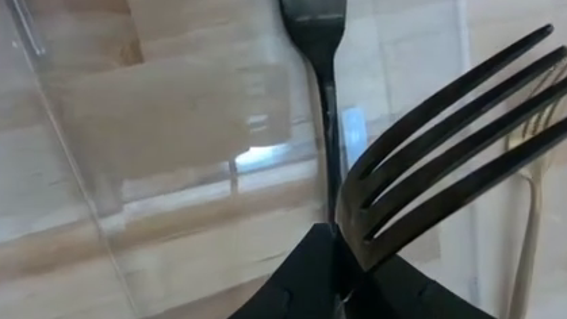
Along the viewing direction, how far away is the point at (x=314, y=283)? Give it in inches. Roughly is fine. 3
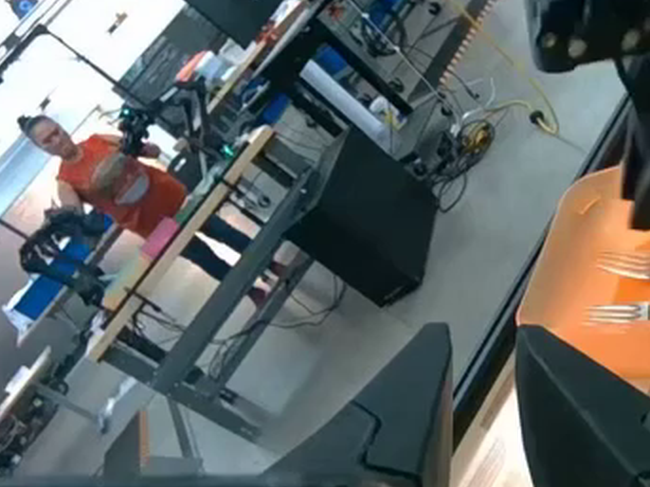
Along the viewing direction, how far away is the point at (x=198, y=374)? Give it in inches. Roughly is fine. 126
